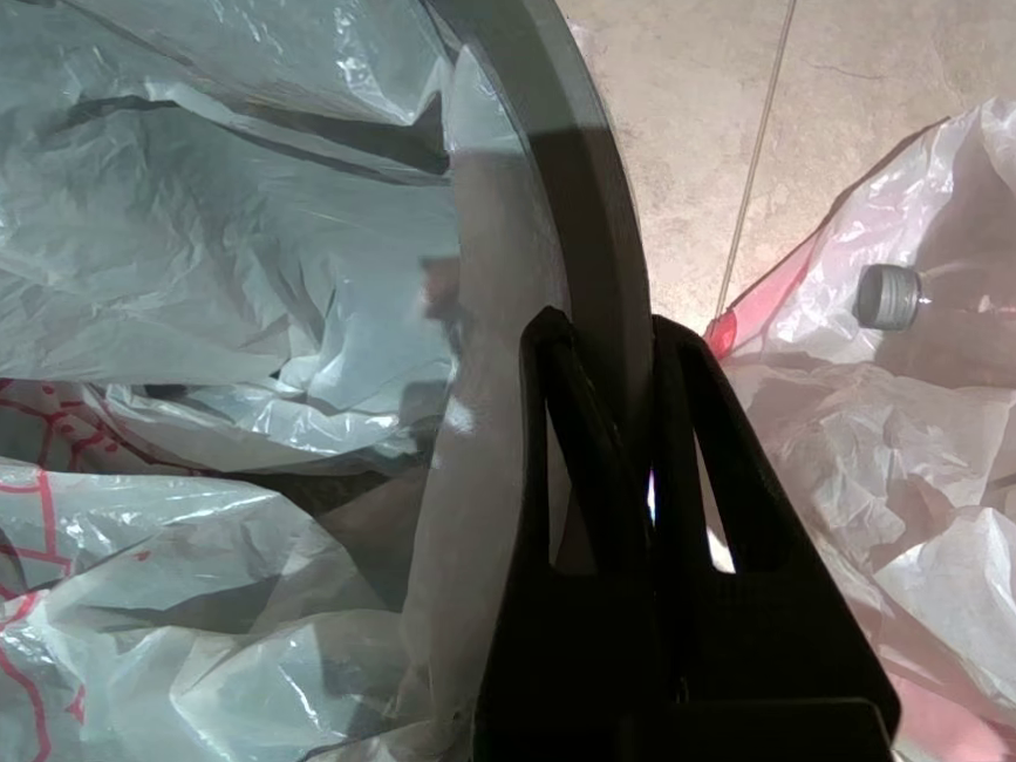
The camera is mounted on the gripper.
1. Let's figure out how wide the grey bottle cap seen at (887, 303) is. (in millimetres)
About 24 millimetres, judging by the image.
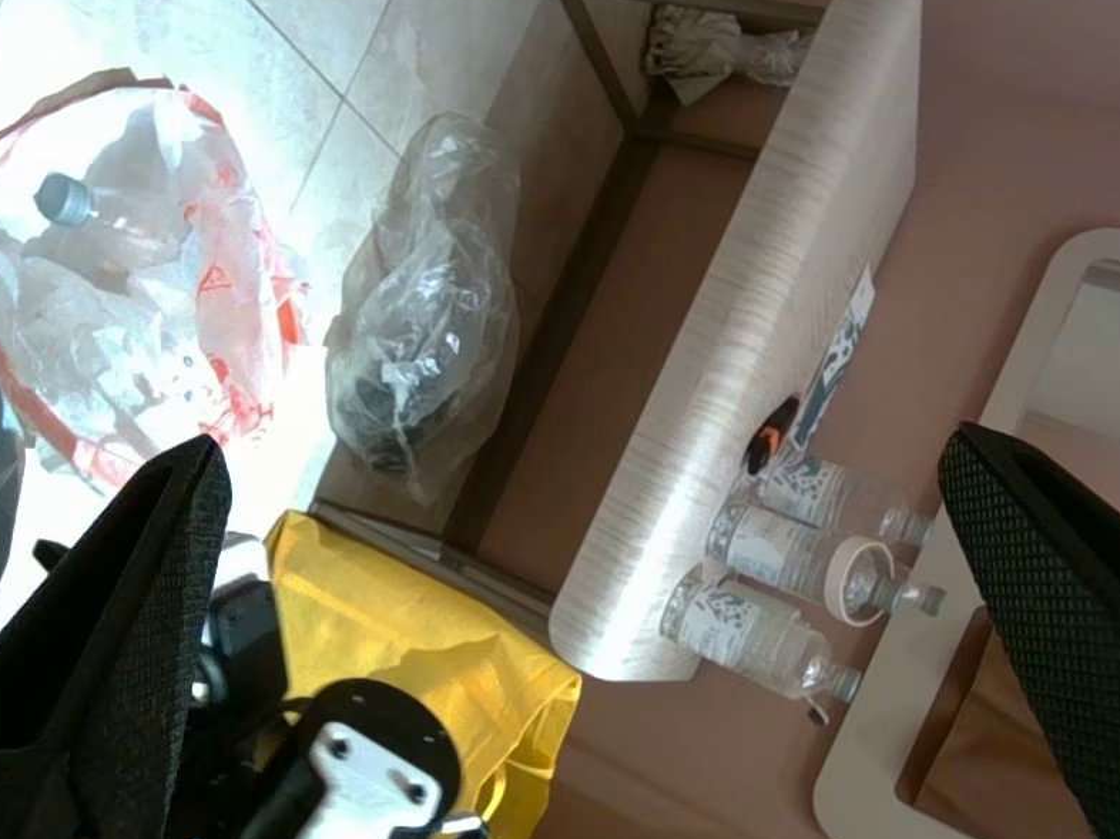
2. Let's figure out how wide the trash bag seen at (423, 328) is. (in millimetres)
About 184 millimetres, judging by the image.
